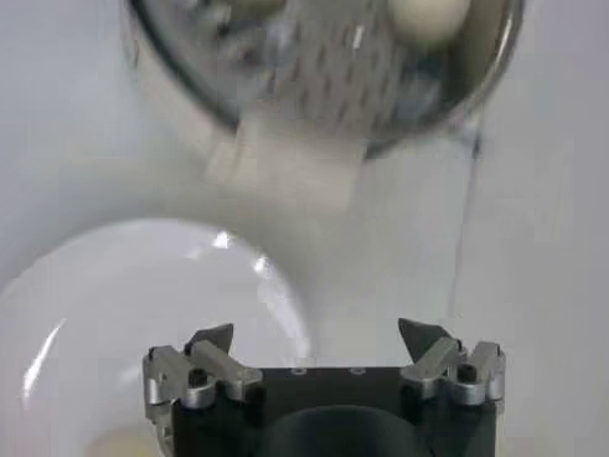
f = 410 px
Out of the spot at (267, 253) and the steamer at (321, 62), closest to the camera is the steamer at (321, 62).
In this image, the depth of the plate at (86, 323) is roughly 37.1 centimetres.
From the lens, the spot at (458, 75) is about 33.7 centimetres away.
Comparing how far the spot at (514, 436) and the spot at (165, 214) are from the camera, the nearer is the spot at (165, 214).
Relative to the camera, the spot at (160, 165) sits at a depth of 40.8 centimetres.
